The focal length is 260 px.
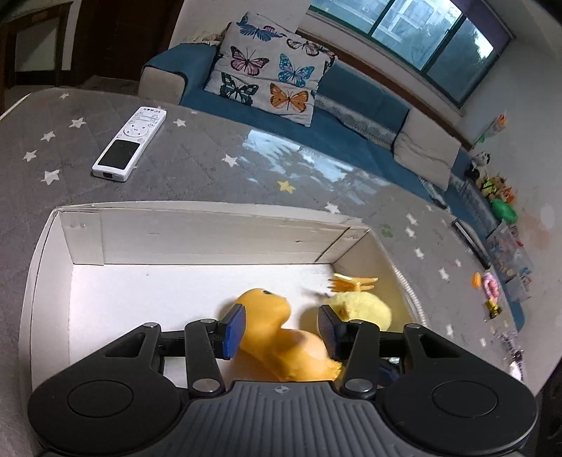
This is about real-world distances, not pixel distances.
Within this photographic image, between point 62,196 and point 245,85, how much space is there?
1261 mm

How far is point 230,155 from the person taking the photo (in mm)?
348

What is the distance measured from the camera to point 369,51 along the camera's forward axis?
1.737 metres

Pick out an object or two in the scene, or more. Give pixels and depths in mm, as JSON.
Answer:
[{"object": "butterfly cushion", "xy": [270, 84], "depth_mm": 1204}, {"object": "white cardboard box", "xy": [197, 239], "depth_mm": 195}, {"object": "pale yellow plush chick", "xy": [361, 308], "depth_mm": 206}, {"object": "yellow rubber duck", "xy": [277, 333], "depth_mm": 173}, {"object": "white remote", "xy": [129, 142], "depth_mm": 261}]

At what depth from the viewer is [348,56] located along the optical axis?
1.604 meters

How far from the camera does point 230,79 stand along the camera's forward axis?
1145 millimetres

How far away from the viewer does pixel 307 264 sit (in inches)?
11.07

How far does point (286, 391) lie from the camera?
2.26 inches

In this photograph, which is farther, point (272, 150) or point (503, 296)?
point (503, 296)

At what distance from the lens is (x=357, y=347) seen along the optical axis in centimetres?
8.3

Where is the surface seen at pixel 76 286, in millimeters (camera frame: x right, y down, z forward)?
(-164, 31, 158)

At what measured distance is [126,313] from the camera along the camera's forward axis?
0.170m

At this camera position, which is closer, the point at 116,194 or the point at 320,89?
the point at 116,194

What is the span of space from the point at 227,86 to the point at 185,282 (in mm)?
1298

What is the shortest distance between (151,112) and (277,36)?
124.7cm

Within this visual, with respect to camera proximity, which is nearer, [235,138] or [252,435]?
[252,435]

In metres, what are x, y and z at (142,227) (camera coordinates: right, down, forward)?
(-0.099, -0.014, 0.164)

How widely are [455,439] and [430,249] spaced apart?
1.563ft
